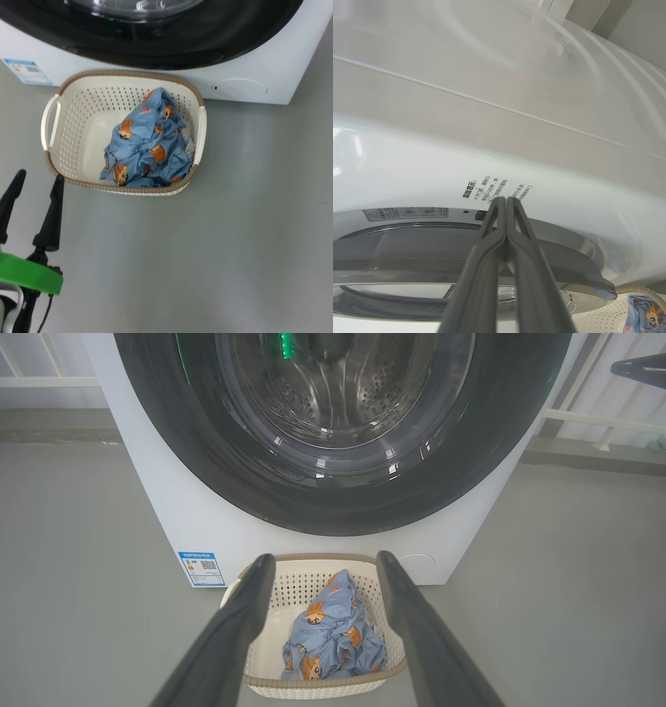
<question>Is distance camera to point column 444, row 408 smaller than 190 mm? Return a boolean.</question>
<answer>False</answer>
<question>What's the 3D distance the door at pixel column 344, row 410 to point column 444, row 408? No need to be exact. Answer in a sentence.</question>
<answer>The real-world distance between the door at pixel column 344, row 410 and point column 444, row 408 is approximately 136 mm.</answer>
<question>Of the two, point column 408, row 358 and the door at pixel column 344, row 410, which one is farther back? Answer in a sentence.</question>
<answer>Between point column 408, row 358 and the door at pixel column 344, row 410, the one lying at greater depth is the door at pixel column 344, row 410.</answer>
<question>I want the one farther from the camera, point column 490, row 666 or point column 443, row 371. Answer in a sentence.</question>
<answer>Measured from the camera, the farther of point column 490, row 666 and point column 443, row 371 is point column 490, row 666.</answer>
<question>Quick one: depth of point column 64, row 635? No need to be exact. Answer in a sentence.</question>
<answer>The picture puts point column 64, row 635 at a depth of 455 mm.</answer>
